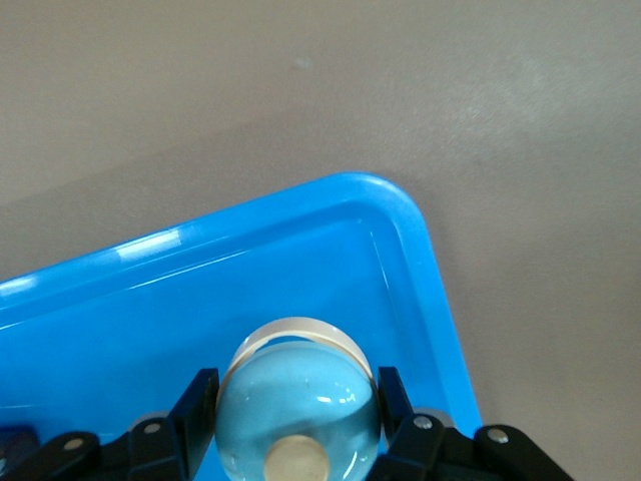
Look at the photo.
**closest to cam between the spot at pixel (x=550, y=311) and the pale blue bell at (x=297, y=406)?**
The pale blue bell at (x=297, y=406).

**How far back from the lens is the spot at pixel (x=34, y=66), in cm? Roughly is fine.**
21cm.

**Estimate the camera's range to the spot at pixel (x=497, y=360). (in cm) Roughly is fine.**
22cm.

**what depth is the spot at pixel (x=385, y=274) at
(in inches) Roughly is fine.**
9in.

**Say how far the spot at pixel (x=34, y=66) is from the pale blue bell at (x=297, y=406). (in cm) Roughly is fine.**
23cm.

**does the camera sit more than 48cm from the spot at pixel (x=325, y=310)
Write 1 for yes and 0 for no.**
0

